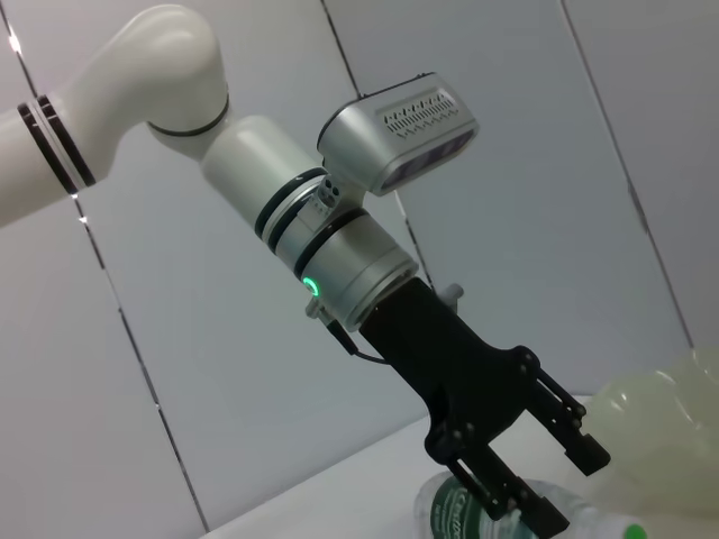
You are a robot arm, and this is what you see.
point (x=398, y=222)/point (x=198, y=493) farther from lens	point (x=398, y=222)
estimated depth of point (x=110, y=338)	82 cm
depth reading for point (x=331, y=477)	84 cm
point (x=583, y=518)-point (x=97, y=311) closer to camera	point (x=583, y=518)
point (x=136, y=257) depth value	84 cm
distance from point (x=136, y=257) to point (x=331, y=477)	36 cm
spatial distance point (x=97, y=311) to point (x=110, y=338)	4 cm
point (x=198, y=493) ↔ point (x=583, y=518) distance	56 cm
